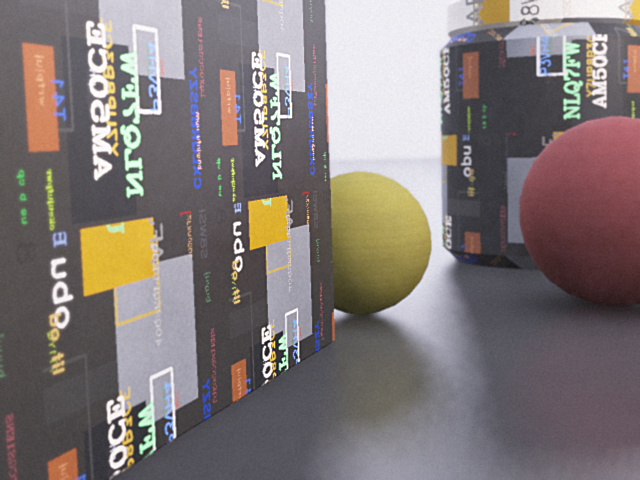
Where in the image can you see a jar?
(522, 105)

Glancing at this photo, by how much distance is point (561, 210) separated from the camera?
262 millimetres

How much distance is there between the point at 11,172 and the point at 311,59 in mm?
113

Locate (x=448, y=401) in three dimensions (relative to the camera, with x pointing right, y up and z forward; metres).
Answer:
(0.026, -0.032, 0.185)

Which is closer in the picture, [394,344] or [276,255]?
[276,255]

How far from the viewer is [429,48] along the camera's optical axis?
2562mm

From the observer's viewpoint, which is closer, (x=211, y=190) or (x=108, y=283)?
(x=108, y=283)

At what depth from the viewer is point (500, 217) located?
36.1 cm

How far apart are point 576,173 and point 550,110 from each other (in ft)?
0.31

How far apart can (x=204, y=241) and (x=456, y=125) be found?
0.721 ft

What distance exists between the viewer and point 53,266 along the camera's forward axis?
0.432ft

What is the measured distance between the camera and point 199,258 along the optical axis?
172 mm

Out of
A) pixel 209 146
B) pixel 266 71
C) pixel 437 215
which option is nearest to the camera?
pixel 209 146

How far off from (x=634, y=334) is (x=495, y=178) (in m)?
0.13

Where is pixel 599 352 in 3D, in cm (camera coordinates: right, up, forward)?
(6.7, -2.7, 22.3)

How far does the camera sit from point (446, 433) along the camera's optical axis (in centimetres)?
16.5

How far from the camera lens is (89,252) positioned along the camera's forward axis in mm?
140

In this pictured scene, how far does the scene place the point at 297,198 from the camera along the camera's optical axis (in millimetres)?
216
